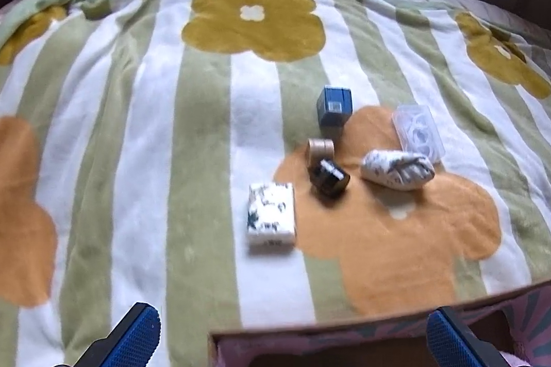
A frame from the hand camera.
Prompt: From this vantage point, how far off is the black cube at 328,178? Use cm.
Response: I'd say 34.4 cm.

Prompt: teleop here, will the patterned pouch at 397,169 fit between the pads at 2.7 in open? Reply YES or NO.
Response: YES

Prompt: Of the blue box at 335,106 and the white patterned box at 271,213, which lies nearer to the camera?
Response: the white patterned box

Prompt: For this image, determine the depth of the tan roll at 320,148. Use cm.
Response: The camera is 36.1 cm from the tan roll at 320,148.

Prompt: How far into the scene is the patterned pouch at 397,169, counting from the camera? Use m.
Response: Maybe 0.335 m.

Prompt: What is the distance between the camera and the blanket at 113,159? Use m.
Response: Maybe 0.331 m.

